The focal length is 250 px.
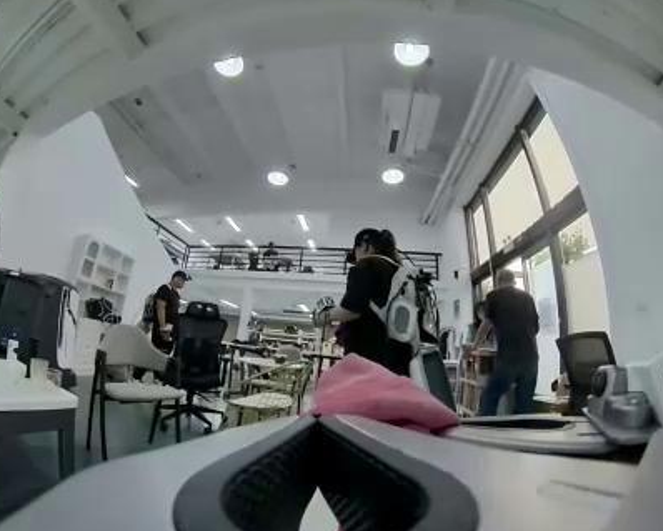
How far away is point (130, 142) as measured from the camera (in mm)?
5392

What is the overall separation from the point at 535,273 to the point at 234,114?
261.54 inches

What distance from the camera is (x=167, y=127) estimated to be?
17.155 feet

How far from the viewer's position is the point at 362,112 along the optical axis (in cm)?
503.2

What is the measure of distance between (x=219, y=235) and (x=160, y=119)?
376.1 centimetres

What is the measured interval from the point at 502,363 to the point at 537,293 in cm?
213.2

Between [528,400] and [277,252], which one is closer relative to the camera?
[528,400]

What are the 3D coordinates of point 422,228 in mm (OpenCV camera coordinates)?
(2493, -1031, 6763)

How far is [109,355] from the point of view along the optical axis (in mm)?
1078

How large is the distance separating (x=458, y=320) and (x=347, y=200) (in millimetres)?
4176

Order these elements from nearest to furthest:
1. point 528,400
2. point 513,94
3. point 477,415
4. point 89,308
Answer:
1. point 528,400
2. point 477,415
3. point 89,308
4. point 513,94

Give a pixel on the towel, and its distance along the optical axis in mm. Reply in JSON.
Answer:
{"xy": [378, 392], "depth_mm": 129}

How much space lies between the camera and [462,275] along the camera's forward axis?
17.544 feet

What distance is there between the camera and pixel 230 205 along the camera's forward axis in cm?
709.7

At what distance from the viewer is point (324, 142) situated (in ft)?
19.405

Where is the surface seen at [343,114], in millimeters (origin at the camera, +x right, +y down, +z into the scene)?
(296, -3260, 5039)

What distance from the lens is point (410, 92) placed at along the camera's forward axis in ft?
13.011

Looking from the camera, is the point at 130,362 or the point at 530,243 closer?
the point at 130,362
